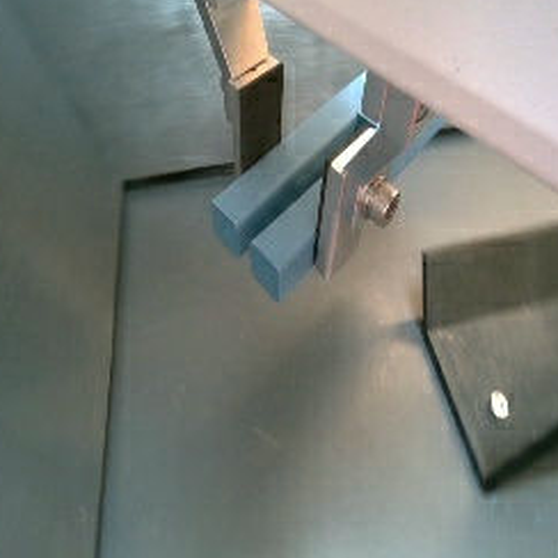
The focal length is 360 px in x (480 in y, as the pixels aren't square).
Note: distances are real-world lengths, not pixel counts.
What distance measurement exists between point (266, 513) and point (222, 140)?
0.717 ft

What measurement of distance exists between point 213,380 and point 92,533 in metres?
0.088

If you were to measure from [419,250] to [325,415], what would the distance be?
0.128 meters

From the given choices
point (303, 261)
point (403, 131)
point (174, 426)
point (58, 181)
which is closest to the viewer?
point (403, 131)

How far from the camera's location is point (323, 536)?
0.615 feet

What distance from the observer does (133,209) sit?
0.962 feet

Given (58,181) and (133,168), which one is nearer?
(58,181)

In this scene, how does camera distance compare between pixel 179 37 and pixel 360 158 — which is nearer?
pixel 360 158

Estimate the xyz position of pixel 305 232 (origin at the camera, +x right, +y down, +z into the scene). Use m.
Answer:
(0.010, -0.013, 0.136)

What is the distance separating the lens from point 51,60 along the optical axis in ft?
0.905

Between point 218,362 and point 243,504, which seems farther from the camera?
point 218,362

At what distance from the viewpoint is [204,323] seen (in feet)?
0.804

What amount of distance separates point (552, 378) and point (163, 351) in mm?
246

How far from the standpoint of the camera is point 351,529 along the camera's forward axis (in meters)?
0.189

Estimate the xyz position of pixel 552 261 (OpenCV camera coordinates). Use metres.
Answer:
(0.185, -0.009, 0.245)

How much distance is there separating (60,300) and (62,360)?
2.9cm

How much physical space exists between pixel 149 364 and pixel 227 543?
0.314 ft

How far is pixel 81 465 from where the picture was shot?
0.605 ft

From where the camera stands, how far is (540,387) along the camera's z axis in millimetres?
221

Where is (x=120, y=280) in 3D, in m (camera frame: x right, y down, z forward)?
(-0.117, 0.001, 0.260)

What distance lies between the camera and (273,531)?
7.39 inches

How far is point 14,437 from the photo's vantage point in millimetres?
165

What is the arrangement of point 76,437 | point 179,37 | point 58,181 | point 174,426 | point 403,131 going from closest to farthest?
1. point 403,131
2. point 76,437
3. point 174,426
4. point 58,181
5. point 179,37
